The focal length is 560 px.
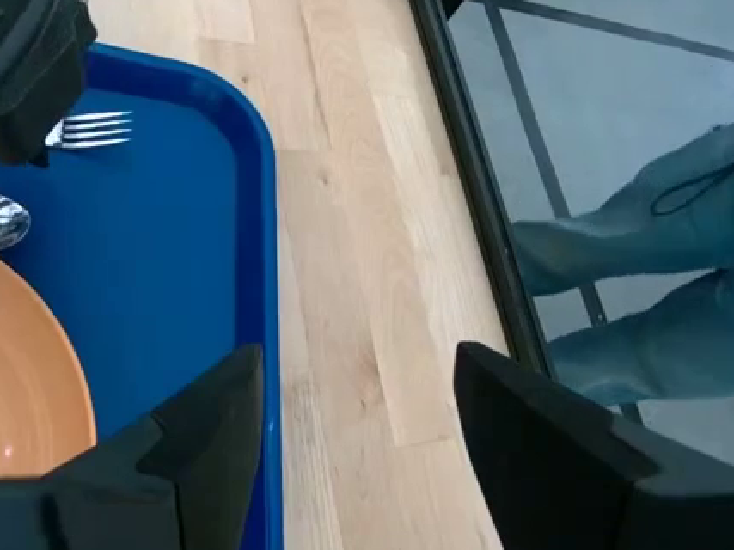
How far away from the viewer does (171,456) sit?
0.061 m

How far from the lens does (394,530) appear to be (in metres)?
0.330

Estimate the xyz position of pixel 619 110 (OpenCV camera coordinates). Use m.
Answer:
(0.959, -0.631, 2.254)

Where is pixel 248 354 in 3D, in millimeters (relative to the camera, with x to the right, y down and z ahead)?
(-21, 14, 97)

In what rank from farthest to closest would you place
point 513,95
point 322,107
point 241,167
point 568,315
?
point 513,95
point 568,315
point 322,107
point 241,167

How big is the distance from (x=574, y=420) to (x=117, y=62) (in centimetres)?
35.6

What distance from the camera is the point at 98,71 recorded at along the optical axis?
1.105 ft

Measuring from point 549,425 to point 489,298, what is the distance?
0.362 meters

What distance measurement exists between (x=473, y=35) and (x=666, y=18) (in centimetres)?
125.3

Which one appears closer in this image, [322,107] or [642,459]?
[642,459]

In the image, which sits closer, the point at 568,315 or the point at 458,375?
the point at 458,375

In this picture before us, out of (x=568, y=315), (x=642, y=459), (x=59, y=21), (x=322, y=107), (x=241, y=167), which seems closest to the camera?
(x=642, y=459)

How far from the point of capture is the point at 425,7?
506 mm

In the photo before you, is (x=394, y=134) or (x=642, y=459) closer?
(x=642, y=459)

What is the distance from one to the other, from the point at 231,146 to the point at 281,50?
106 mm

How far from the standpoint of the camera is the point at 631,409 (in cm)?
166.5

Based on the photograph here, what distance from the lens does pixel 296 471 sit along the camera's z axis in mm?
315

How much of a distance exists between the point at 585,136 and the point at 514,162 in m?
0.400

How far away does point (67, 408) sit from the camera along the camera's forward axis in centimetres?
24.9

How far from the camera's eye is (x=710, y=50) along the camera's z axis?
2805 millimetres

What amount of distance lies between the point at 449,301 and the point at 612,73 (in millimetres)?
2280

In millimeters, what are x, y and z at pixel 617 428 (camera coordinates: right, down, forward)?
(31, 19, 74)

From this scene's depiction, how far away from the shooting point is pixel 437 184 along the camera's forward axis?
452mm
